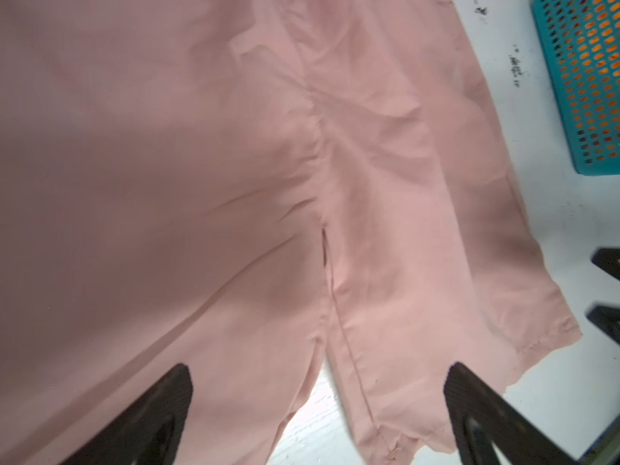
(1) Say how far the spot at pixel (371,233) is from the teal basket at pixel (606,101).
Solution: 43.6 cm
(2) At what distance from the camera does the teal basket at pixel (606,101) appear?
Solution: 34.4 cm
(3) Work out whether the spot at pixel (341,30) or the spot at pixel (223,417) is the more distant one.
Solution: the spot at pixel (341,30)
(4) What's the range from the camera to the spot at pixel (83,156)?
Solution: 16.6 cm
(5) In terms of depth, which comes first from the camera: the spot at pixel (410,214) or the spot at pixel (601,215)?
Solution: the spot at pixel (410,214)
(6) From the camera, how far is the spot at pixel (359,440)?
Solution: 21.2 cm
